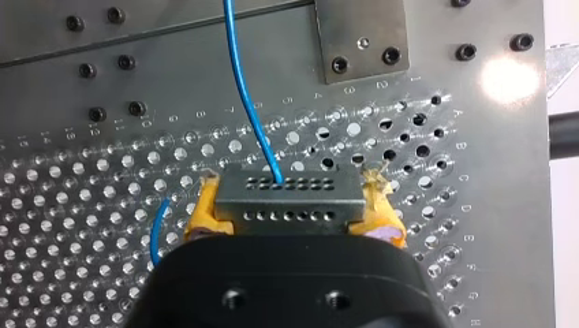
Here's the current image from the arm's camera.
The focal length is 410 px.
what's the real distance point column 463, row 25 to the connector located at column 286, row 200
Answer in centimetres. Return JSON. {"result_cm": 20.5}
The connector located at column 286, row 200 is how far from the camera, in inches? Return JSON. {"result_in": 4.6}
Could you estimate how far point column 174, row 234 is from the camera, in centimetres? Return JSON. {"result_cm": 30.2}
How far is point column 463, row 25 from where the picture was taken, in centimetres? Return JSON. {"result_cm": 25.7}
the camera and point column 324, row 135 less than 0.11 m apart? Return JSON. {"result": false}
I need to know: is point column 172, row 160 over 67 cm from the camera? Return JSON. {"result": false}
